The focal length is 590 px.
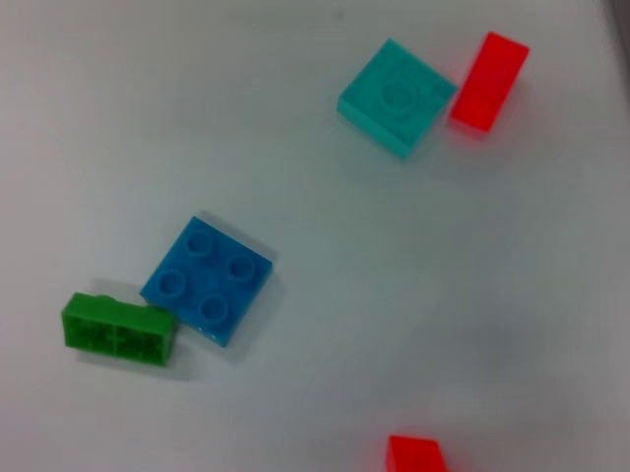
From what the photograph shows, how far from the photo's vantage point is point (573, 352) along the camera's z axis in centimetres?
20.2

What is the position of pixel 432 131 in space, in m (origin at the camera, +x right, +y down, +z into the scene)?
(0.041, -0.040, 0.221)

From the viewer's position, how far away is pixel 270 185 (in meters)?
0.210

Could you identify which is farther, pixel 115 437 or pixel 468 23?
pixel 468 23

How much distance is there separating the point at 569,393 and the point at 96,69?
19.8cm

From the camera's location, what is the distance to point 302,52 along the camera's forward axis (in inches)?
8.93

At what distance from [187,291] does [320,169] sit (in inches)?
2.54

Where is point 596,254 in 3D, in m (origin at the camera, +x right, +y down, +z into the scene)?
(0.097, 0.005, 0.212)

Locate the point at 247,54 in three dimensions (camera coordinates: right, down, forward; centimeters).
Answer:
(-2.7, -6.9, 22.4)

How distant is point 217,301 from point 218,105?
0.075 metres

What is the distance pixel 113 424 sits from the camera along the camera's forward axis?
0.601ft

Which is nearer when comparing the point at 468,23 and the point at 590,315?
the point at 590,315

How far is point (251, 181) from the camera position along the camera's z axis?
21.0 centimetres

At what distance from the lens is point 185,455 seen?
0.598ft

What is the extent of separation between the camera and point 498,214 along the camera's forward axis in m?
0.214

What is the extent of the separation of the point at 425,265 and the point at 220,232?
0.234ft

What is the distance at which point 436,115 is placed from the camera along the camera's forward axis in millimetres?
210

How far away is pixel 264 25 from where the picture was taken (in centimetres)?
22.9

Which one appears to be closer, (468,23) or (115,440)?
(115,440)

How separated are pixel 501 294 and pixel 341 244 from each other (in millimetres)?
58

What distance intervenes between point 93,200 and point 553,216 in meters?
0.161
